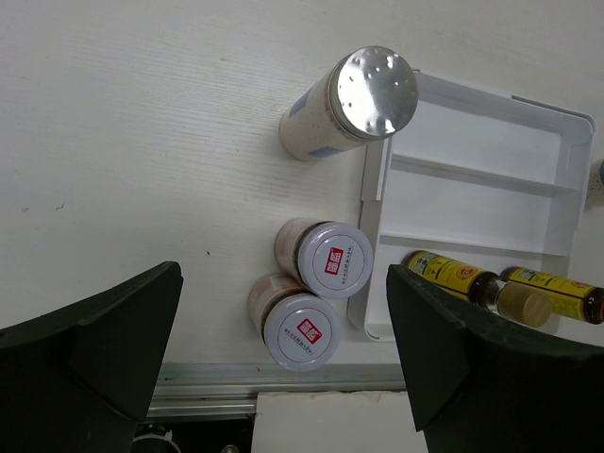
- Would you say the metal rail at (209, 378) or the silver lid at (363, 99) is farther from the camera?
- That's the metal rail.
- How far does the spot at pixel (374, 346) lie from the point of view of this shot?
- That's 0.417 meters.
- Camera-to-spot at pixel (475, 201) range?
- The spot at pixel (475, 201) sits about 0.432 meters away.
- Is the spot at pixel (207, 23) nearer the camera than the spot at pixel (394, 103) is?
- No.
